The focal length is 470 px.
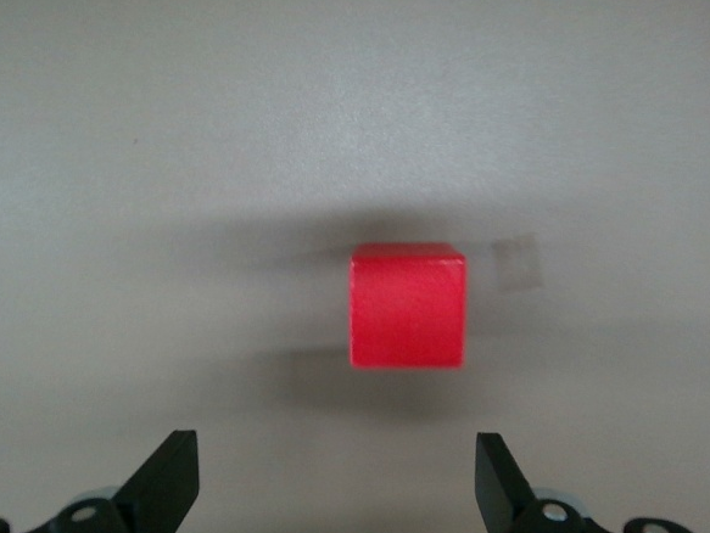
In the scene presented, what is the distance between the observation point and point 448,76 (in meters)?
0.225

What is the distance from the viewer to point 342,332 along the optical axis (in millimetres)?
248

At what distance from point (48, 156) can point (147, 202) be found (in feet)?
0.180

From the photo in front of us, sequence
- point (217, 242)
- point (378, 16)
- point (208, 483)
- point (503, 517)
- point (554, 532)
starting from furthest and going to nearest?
point (208, 483) > point (217, 242) > point (378, 16) > point (503, 517) > point (554, 532)

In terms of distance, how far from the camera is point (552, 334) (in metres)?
0.243

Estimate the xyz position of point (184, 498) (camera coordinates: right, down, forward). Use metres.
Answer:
(-0.051, 0.069, 0.142)

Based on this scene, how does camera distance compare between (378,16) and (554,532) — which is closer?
(554,532)

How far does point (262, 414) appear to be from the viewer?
10.14 inches

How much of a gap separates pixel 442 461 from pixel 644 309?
134 mm

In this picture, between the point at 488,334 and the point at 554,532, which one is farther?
the point at 488,334

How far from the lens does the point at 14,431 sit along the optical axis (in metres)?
0.266

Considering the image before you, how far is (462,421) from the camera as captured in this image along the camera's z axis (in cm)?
25.3

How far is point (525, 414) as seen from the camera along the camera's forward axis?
0.821 ft

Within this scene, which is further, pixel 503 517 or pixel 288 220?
pixel 288 220

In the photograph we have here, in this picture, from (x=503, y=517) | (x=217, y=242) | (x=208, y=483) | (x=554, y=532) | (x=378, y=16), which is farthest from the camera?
(x=208, y=483)

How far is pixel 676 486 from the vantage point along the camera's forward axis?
0.829ft

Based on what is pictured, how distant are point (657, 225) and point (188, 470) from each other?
0.235 m

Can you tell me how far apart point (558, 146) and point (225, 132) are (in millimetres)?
164

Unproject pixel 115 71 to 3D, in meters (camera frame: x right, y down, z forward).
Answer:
(-0.117, -0.096, 0.232)

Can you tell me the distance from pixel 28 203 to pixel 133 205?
0.179ft

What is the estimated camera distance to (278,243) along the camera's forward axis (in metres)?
0.242

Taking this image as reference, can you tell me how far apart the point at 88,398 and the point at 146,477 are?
0.550 ft

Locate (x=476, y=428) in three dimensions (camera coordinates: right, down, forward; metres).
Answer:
(0.066, 0.088, 0.253)
